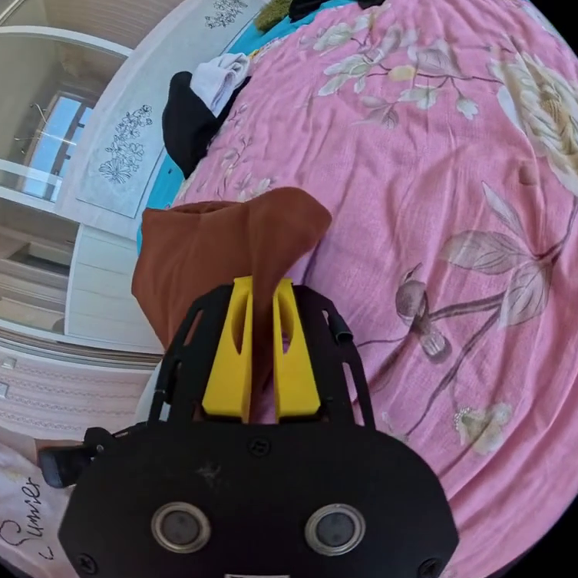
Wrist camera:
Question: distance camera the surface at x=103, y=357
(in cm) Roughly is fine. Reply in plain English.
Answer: The surface at x=103, y=357 has a depth from the camera of 126 centimeters.

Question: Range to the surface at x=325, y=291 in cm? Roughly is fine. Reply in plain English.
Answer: From the lens, the surface at x=325, y=291 is about 19 centimeters away.

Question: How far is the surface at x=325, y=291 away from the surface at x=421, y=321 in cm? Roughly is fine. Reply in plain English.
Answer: Between the surface at x=325, y=291 and the surface at x=421, y=321, the distance is 8 centimeters.

